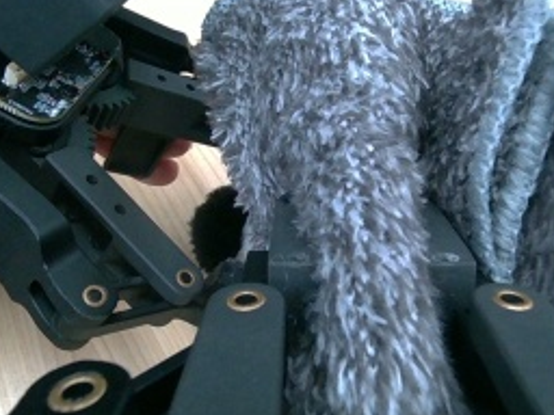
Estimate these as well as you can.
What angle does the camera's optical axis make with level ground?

Roughly 60°

